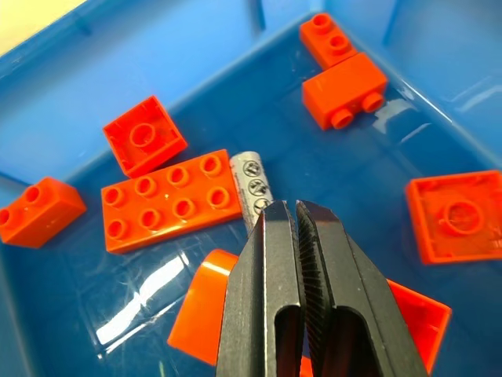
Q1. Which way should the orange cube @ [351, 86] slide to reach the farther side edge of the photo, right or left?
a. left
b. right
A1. a

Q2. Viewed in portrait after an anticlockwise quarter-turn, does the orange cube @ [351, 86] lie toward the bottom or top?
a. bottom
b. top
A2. b

